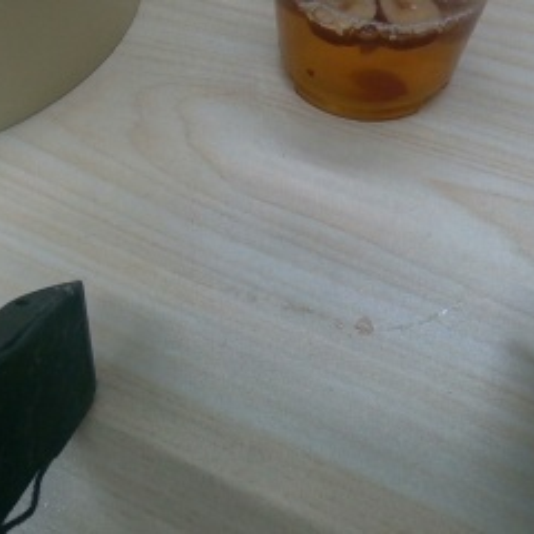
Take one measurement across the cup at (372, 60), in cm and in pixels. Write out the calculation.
True span ≈ 4.4 cm
Endpoints: (281, 60), (457, 60)
Span in pixels = 457 - 281 = 176 px
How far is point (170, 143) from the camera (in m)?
0.12
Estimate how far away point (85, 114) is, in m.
0.13
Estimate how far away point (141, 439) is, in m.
0.09
